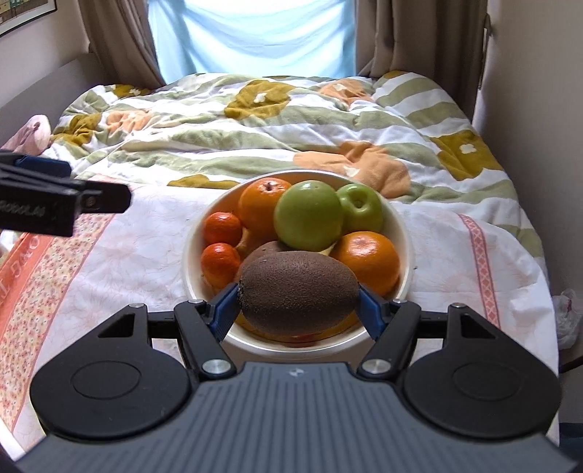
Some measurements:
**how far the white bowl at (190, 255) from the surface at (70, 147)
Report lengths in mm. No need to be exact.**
1033mm

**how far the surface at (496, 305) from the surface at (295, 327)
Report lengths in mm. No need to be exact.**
211mm

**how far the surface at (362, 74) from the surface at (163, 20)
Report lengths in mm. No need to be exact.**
1191mm

